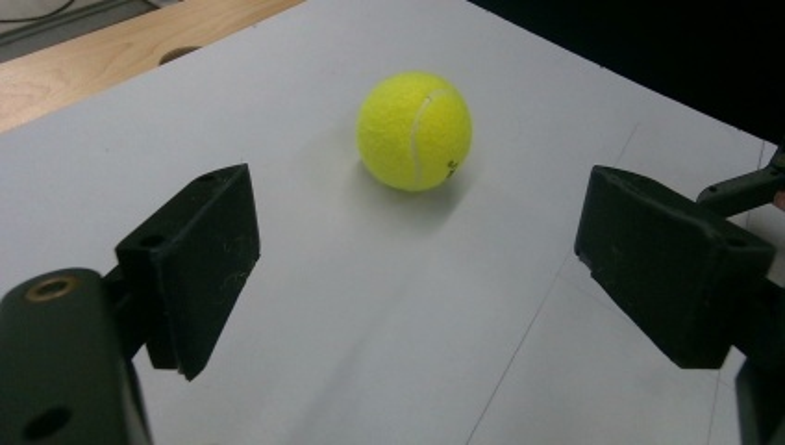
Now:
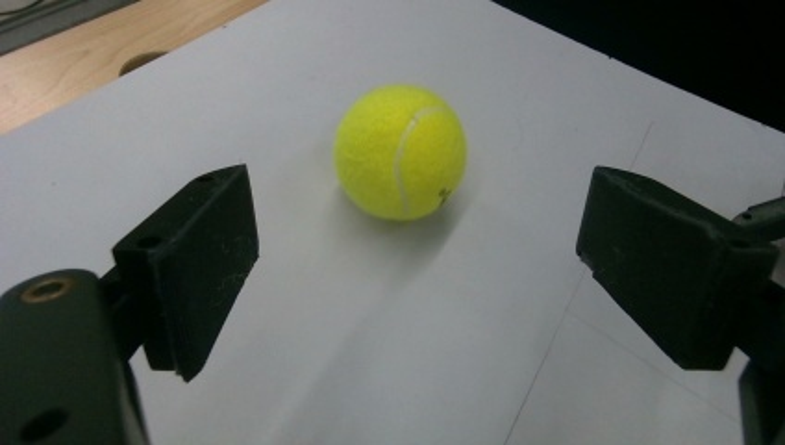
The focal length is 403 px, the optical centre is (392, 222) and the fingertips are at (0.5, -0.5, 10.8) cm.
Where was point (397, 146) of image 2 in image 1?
[414, 120]
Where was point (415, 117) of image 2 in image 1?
[429, 97]
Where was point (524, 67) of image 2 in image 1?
[524, 72]
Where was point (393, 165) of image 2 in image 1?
[409, 136]
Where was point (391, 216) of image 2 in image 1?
[405, 185]
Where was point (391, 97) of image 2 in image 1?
[409, 79]
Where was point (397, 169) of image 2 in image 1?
[412, 140]
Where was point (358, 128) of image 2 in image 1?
[379, 105]
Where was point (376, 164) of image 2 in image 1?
[395, 134]
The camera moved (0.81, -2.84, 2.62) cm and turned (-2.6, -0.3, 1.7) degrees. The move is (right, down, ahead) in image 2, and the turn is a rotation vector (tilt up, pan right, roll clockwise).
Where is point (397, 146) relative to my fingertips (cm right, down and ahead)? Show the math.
In image 1: (414, 120)
Lens distortion: small
Corrected for the turn = (414, 120) rotated by (2.6, 0.3, -1.7) degrees = (413, 100)
Disparity in y = 100 - 146 = -46 px
Pixels from centre = 100 - 222 = -122 px
Depth = (focal length × move down - pixels from centre × move ahead) / disparity = (403 × (-2.84) - (-122) × 2.62) / (-46) = (-1144.52 - (-319.64)) / (-46) = -824.88 / (-46) = 17.9 cm
Right of the camera = (x - centre x) × depth / focal length = (397 - 392) × 17.9 / 403 = 0.2 cm
Down from the camera = (y - centre y) × depth / focal length = (146 - 222) × 17.9 / 403 = -3.4 cm
Offset = (right, down, depth) - fingertips = (0.2, -3.4, 17.9) - (0.5, -0.5, 10.8) = (-0.3, -2.9, 7.1) cm
Between the fingers? no
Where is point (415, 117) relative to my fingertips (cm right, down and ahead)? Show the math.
In image 1: (429, 97)
Lens distortion: small
Corrected for the turn = (429, 97) rotated by (2.6, 0.3, -1.7) degrees = (428, 75)
Disparity in y = 75 - 117 = -42 px
Pixels from centre = 75 - 222 = -147 px
Depth = (focal length × move down - pixels from centre × move ahead) / disparity = (403 × (-2.84) - (-147) × 2.62) / (-42) = (-1144.52 - (-385.14)) / (-42) = -759.38 / (-42) = 18.1 cm
Right of the camera = (x - centre x) × depth / focal length = (415 - 392) × 18.1 / 403 = 1.0 cm
Down from the camera = (y - centre y) × depth / focal length = (117 - 222) × 18.1 / 403 = -4.7 cm
Offset = (right, down, depth) - fingertips = (1.0, -4.7, 18.1) - (0.5, -0.5, 10.8) = (0.5, -4.2, 7.3) cm
Between the fingers? no
